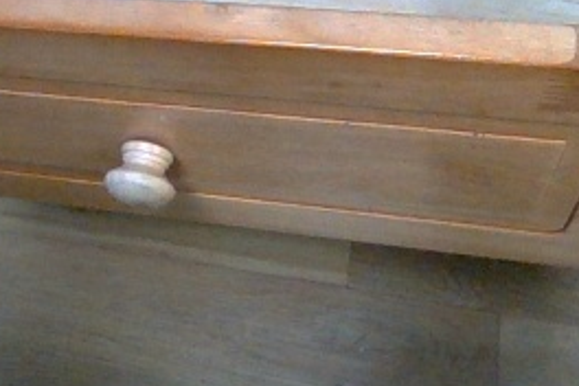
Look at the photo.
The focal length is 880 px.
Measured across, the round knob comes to 2.1 centimeters.
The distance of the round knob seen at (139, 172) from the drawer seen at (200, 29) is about 7.3 centimeters.
